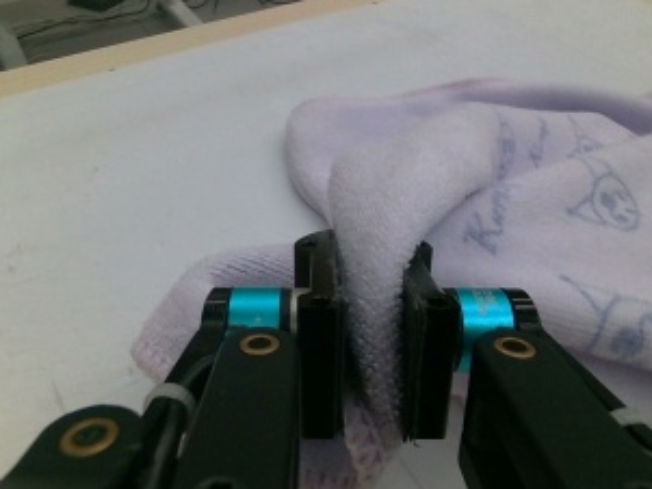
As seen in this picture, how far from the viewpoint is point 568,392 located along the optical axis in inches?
2.44

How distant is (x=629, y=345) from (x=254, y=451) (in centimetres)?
10.8

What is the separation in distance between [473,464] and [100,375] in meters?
0.127

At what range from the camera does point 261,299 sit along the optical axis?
0.085 m

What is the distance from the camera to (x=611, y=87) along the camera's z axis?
29.2 centimetres

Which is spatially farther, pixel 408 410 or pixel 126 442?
pixel 408 410

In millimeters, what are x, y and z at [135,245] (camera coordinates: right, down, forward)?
(-79, 0, 191)

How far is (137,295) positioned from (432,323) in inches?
5.18

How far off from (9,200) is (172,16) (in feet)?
5.759

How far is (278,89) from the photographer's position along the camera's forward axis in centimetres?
27.5

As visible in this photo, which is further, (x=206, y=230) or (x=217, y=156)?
(x=217, y=156)

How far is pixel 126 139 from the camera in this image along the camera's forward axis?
238mm

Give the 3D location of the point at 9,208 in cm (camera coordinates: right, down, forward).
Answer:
(-13.9, -1.6, 20.2)

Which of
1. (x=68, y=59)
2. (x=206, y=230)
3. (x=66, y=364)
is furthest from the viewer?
(x=68, y=59)

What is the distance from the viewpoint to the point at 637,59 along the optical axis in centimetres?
31.9

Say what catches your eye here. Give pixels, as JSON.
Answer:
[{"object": "towel", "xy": [609, 206]}]

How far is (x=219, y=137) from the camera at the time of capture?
24.2cm

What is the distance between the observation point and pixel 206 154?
233mm
